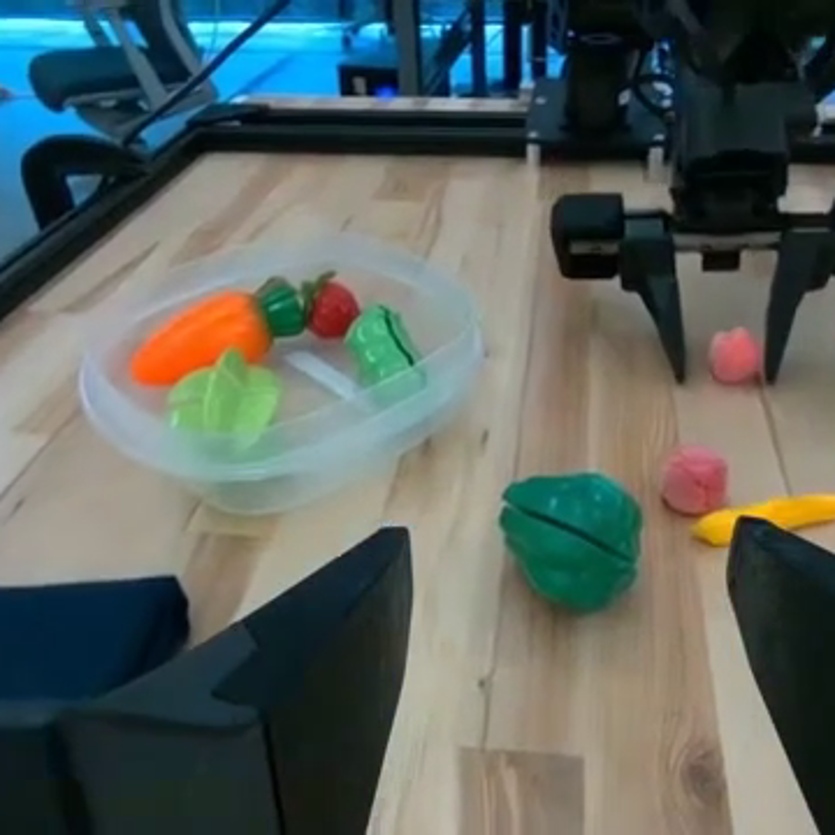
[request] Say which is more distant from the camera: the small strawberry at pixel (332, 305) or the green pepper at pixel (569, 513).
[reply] small strawberry
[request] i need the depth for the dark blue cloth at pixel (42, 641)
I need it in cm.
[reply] 24.9
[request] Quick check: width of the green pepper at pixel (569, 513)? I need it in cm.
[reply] 4.8
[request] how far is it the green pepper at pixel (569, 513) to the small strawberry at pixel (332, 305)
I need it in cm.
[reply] 20.8
